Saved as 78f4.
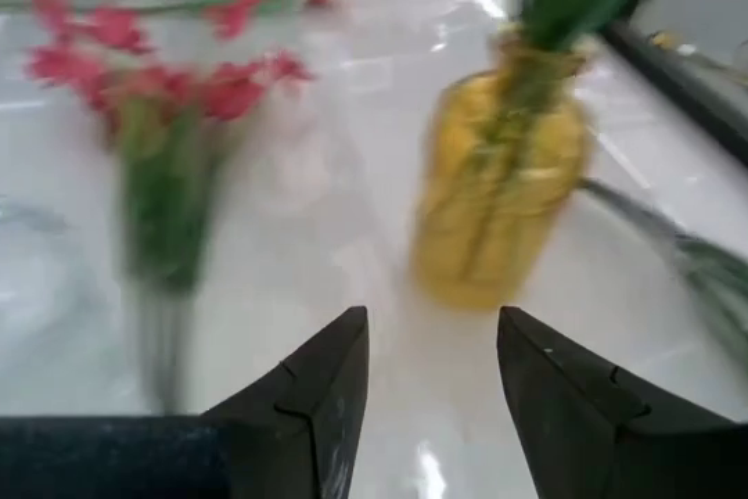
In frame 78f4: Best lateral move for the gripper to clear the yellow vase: left.
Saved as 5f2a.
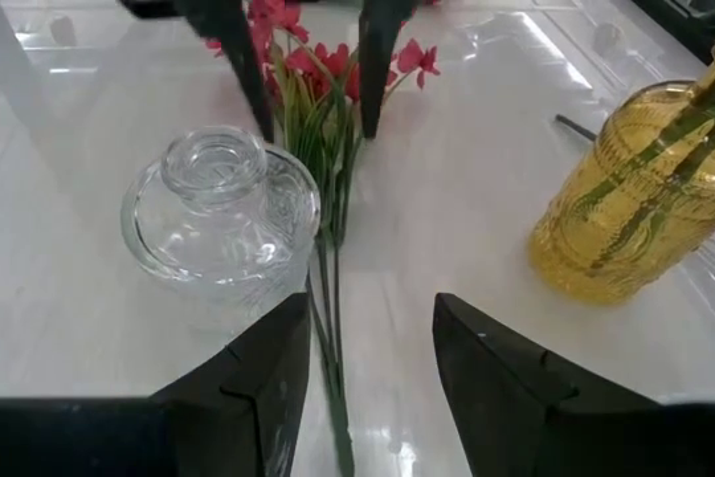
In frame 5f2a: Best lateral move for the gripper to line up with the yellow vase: right.
